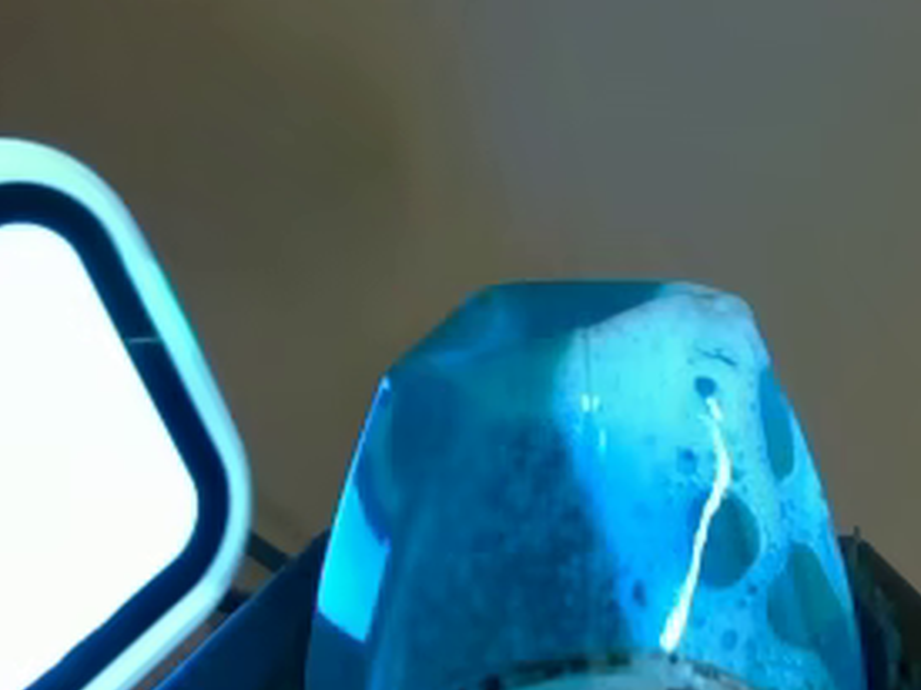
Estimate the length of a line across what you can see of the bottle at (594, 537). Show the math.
Real size ≈ 4.1 cm
Endpoints: (333, 537), (832, 537)
Apparent size = 832 - 333 = 499 px
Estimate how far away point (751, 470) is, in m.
0.089
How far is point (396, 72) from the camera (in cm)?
23.1
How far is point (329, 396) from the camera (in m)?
0.270
